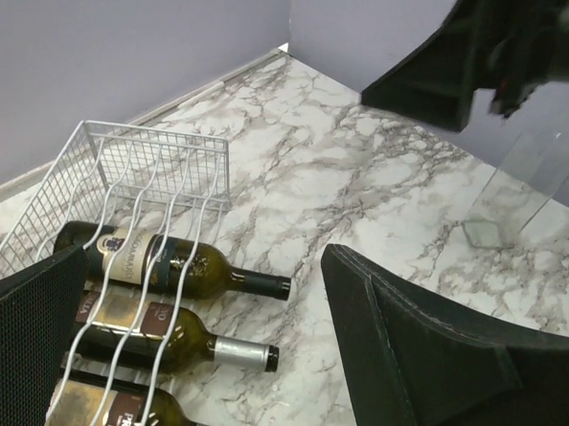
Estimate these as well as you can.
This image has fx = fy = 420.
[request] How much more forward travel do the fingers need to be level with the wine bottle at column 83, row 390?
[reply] Roughly 3.5 centimetres.
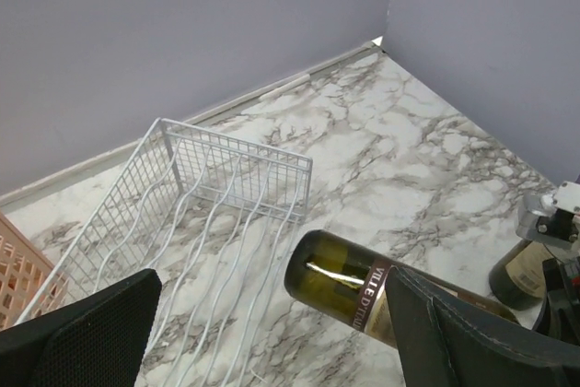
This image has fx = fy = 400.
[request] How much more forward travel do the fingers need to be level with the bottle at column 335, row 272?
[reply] Roughly 11.5 centimetres.
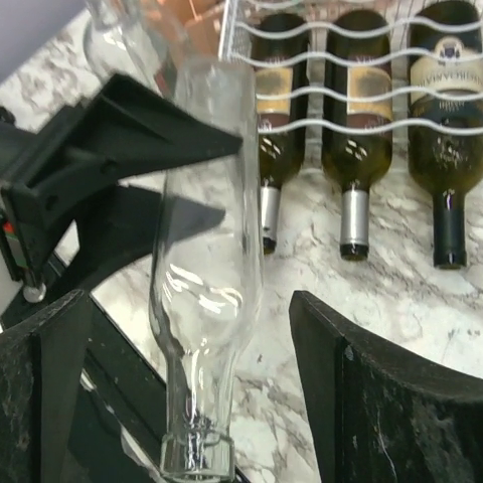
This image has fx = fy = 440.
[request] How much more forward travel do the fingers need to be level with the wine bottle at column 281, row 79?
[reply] Roughly 36.6 centimetres.
